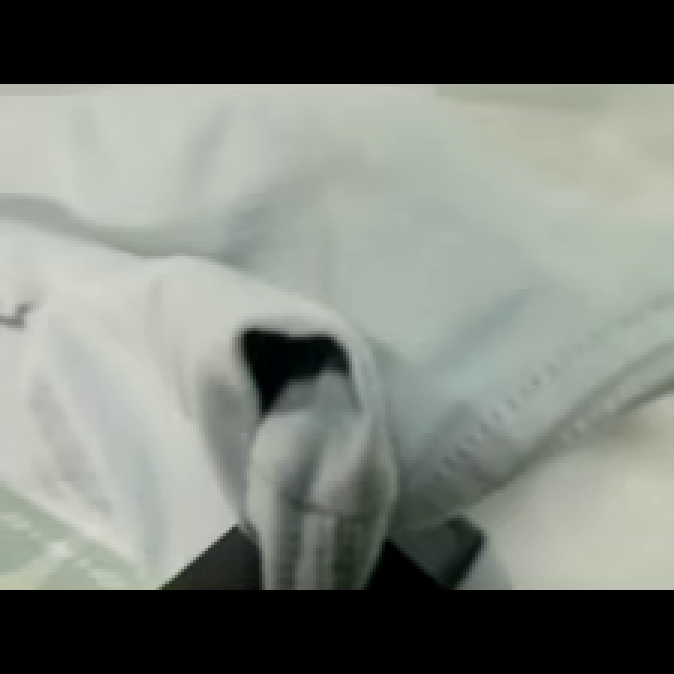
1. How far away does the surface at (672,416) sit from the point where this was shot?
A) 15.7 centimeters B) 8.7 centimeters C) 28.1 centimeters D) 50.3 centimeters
A
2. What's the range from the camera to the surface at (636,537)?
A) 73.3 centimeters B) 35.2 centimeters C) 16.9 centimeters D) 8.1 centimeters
C
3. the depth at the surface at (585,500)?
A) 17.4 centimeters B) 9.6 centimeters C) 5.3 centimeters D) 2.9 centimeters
A
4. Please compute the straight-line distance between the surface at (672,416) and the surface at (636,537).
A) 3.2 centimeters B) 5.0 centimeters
A
